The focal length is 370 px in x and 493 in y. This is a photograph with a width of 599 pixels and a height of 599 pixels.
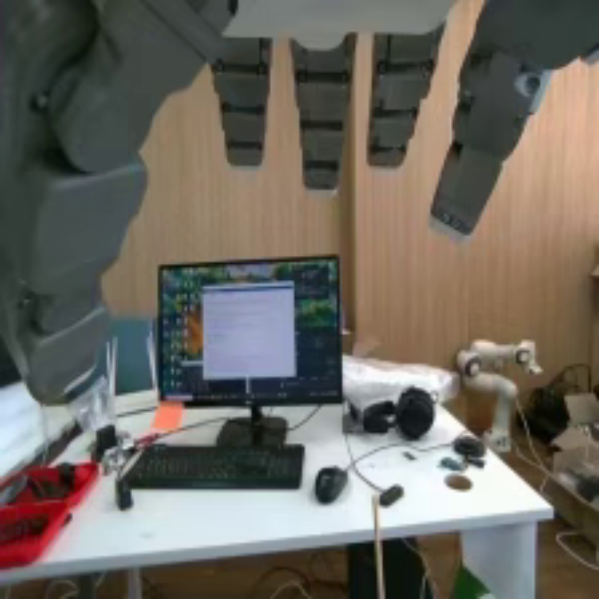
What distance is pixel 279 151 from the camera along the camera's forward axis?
277.7 centimetres

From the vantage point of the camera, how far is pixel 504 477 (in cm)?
85.4

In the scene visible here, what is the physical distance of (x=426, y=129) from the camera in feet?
8.730

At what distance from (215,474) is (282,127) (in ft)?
7.512

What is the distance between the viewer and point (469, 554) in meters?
0.788

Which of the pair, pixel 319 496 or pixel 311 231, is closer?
pixel 319 496

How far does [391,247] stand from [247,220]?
3.548ft

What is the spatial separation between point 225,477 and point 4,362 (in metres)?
0.763

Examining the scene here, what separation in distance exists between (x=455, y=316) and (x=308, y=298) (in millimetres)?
2017

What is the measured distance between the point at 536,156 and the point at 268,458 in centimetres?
292.5

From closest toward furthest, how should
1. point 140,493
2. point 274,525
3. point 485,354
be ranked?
point 274,525
point 140,493
point 485,354

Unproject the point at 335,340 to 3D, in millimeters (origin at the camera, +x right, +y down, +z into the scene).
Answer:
(93, 93, 1063)

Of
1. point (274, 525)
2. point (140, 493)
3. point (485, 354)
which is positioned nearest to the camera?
point (274, 525)

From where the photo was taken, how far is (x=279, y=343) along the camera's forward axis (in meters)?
1.073

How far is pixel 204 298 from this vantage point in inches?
43.18

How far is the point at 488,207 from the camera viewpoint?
280.5 centimetres

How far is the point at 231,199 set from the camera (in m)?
2.755

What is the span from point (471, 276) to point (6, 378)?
110.49 inches

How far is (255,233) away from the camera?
9.133 feet

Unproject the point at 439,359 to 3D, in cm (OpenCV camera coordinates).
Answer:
(101.9, 34.5, 273.2)

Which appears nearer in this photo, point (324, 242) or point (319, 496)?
point (319, 496)

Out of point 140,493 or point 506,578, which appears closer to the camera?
point 506,578

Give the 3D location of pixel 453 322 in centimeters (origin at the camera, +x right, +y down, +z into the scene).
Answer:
(112.4, 13.5, 274.2)
